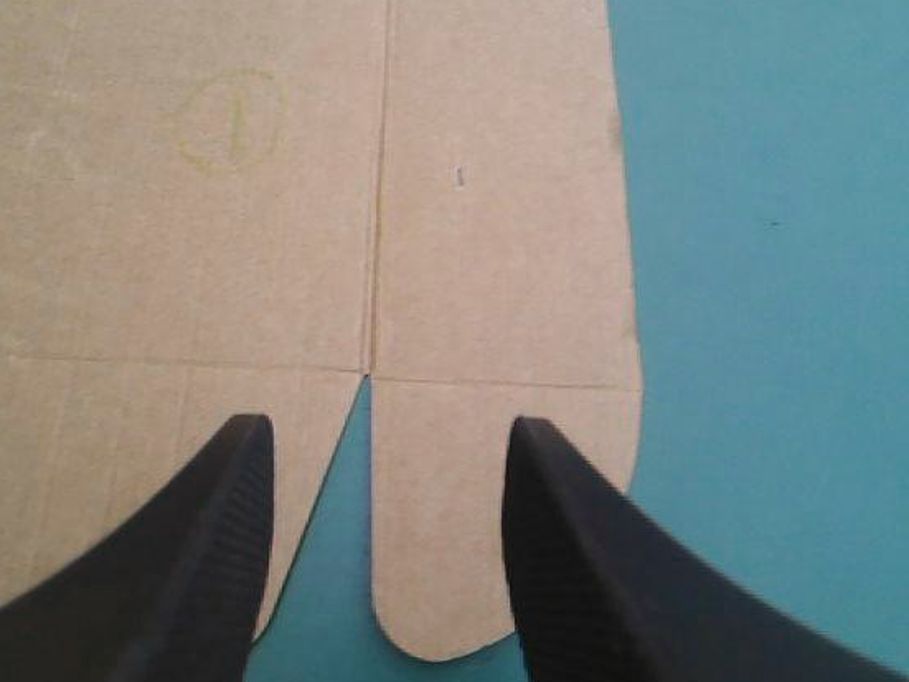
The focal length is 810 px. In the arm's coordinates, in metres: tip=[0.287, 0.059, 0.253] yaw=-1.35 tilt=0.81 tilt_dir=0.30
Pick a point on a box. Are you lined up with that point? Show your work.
Box: pixel (347, 147)
Going straight down, the gripper lands at: (420, 572)
Gap right in the image ≈ -0.030 m
Gap up in the image ≈ 0.168 m
Image right, in the arm's axes = (cos(yaw), sin(yaw)) = (cos(-1.35), sin(-1.35)) = (0.219, -0.976)
Image up, in the arm's axes = (-sin(yaw), cos(yaw)) = (0.976, 0.219)
Move = gap right × image right + gap up × image up = -0.030 × (0.219, -0.976) + 0.168 × (0.976, 0.219) = (0.157, 0.066) m
Target = tip + move = (0.287, 0.059) + (0.157, 0.066) = (0.444, 0.125) m
Distance to move = √(0.157² + 0.066²) = 0.170 m
Lined up (within 0.02 m)? 0.170 ≥ 0.02, so no
